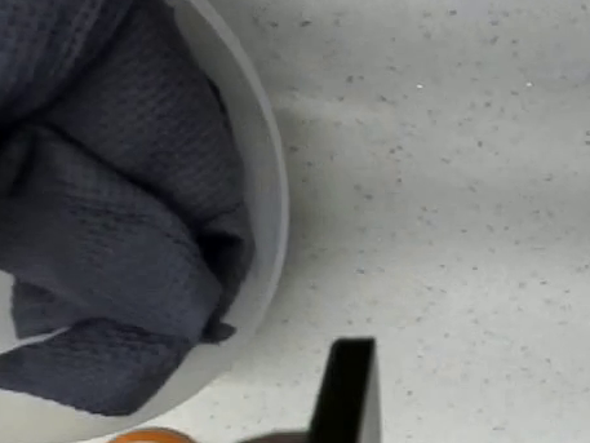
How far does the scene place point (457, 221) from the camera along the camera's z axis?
16.49 inches

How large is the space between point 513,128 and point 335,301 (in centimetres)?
11.4

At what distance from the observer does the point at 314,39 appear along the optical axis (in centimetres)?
38.8

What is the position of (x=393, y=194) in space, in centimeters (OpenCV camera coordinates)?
(4.3, -1.2, 41.5)

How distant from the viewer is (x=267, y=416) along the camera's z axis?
1.529 feet

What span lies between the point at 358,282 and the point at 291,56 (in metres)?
0.107

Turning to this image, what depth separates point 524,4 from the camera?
37.9cm

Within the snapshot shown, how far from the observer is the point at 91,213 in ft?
1.101

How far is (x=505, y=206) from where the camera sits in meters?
0.415

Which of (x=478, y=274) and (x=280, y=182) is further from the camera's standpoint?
(x=478, y=274)

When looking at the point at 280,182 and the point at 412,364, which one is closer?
the point at 280,182

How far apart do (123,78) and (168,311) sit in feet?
0.269

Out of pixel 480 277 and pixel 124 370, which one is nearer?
pixel 124 370

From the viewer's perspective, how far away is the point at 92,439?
477mm

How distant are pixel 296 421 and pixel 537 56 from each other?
0.211 m

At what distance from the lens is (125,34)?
0.326 meters

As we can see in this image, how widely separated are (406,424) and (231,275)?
5.94 inches

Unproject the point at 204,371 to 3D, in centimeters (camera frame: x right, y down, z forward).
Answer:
(-3.7, 6.4, 41.0)

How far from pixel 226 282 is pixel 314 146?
0.078 m

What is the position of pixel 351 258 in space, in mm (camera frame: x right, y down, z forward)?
(26, 17, 429)

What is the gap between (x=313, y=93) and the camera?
398mm
